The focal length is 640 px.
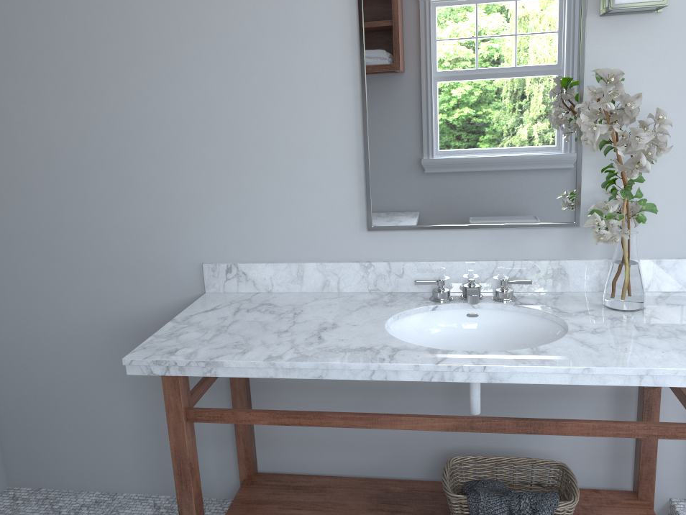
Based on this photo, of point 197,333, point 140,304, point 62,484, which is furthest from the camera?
point 62,484

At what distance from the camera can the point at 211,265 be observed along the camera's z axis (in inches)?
91.5

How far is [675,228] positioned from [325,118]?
119 centimetres

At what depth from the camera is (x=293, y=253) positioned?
2280 mm

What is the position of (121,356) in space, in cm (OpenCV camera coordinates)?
(-87, 39, 250)

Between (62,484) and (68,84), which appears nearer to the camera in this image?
(68,84)

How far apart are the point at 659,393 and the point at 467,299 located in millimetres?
727

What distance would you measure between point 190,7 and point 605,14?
4.35ft

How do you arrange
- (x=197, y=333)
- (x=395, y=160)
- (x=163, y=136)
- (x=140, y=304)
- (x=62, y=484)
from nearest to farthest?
(x=197, y=333) → (x=395, y=160) → (x=163, y=136) → (x=140, y=304) → (x=62, y=484)

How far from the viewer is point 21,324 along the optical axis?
100 inches

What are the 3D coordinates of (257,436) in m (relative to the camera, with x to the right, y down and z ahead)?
(-0.33, 0.69, 2.49)

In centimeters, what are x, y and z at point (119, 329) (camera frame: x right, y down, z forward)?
(-87, 28, 247)

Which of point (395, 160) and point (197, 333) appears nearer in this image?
point (197, 333)

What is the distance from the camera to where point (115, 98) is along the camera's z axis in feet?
7.39

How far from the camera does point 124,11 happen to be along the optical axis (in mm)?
2171

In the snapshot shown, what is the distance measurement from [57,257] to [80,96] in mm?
620

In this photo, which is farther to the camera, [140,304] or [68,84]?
[140,304]

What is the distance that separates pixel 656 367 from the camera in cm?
153

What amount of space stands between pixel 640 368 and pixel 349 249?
1034 mm

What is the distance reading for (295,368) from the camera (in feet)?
5.53

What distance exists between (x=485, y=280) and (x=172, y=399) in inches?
42.6

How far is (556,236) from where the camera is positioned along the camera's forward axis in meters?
2.11

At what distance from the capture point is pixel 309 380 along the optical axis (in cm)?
239
